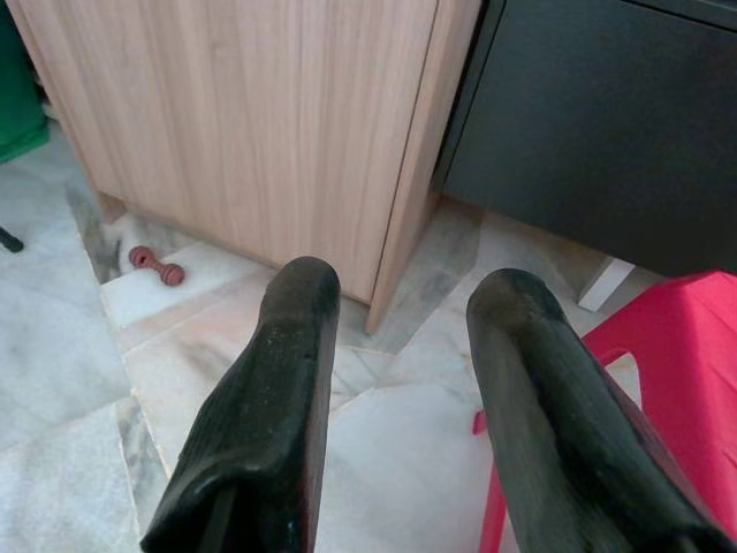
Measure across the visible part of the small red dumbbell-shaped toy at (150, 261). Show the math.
Physical size: about 10.8 cm
Edges: (130, 250), (182, 280)
Apparent size = sqrt((182 - 130)^2 + (280 - 250)^2) = 60 px
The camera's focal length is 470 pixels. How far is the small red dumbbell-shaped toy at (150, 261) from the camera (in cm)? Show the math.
Distance from the camera = focal length * physical size / apparent size = 470 * 10.8 / 60 = 84.6 cm
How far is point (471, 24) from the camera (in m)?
0.52
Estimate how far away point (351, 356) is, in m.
0.77
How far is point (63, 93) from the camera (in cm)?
66.4
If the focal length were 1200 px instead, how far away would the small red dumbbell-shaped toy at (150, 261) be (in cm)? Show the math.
Distance from the camera = focal length * physical size / apparent size = 1200 * 10.8 / 60 = 216.0 cm
